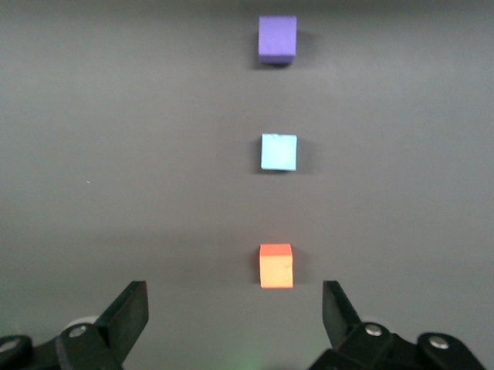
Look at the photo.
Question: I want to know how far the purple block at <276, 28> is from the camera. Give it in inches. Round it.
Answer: 19 in

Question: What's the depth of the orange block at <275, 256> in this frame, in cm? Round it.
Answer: 55 cm

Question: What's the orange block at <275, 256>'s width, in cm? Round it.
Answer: 6 cm

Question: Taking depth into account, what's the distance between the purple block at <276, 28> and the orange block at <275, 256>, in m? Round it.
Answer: 0.40 m

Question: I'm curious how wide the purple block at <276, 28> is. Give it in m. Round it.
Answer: 0.06 m

